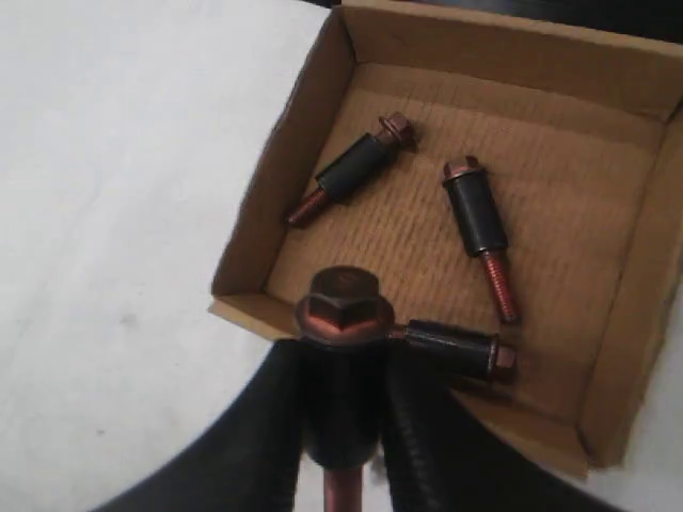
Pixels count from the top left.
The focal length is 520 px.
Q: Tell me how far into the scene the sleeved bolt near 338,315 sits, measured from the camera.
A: 9.8cm
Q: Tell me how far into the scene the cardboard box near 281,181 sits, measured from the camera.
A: 24.9cm
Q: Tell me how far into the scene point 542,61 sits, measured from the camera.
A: 22.4cm
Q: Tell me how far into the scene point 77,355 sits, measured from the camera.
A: 27.7cm
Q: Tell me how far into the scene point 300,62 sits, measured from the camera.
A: 28.8cm
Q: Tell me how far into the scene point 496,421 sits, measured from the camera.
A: 18.9cm
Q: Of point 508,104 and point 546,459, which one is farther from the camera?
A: Point 508,104
